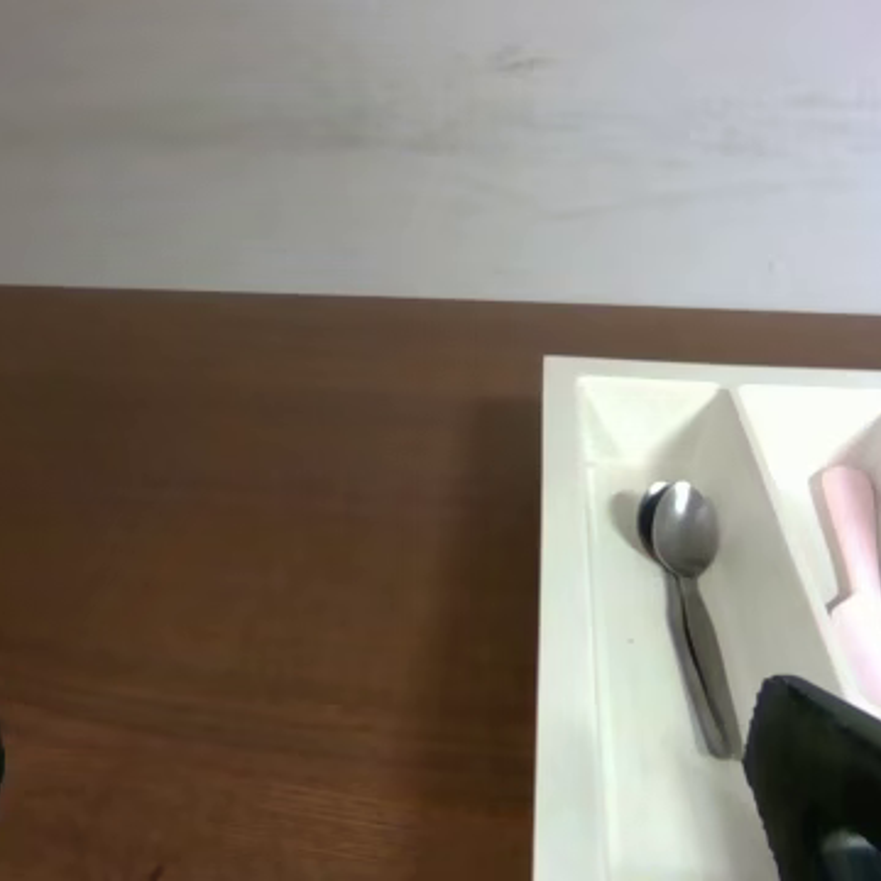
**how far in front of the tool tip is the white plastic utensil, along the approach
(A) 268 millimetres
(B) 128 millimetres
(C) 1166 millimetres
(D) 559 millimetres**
A

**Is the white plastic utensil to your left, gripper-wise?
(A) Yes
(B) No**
B

